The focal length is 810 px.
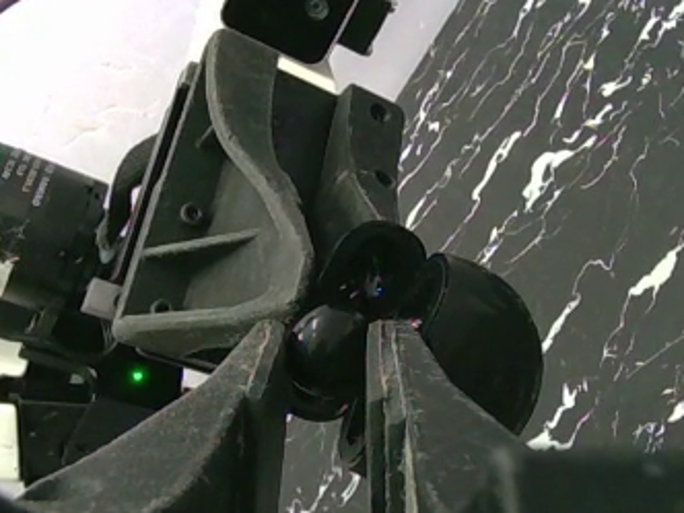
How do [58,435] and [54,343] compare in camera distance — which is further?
[58,435]

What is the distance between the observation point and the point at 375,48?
706 millimetres

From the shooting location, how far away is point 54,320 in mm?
295

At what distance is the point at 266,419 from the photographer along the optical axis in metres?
0.107

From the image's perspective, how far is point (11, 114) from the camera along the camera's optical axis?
2.196ft

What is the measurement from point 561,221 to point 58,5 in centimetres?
44.0

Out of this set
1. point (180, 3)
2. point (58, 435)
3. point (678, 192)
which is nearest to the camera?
point (58, 435)

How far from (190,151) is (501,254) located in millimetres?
275

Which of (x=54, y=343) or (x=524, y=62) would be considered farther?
(x=524, y=62)

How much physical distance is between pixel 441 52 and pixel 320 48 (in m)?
0.407

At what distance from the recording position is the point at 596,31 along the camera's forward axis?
48.6 centimetres

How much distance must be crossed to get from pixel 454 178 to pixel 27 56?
0.359 m

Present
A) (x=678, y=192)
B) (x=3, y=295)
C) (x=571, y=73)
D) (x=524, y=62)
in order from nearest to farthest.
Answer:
1. (x=3, y=295)
2. (x=678, y=192)
3. (x=571, y=73)
4. (x=524, y=62)

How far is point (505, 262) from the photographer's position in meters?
0.463

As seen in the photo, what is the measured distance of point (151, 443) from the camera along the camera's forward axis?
88mm

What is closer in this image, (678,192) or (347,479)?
(678,192)

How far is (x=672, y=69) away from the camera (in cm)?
41.2

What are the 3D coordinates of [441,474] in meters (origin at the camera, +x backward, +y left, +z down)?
(-0.077, -0.010, 0.021)

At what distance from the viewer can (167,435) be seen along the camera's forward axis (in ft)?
0.296

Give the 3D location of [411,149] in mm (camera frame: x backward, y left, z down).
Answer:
(-630, -54, -84)

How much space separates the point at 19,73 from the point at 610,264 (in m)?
0.497

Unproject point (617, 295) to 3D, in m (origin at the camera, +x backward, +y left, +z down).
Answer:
(-0.376, -0.129, 0.018)

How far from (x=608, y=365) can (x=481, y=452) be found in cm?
29.7
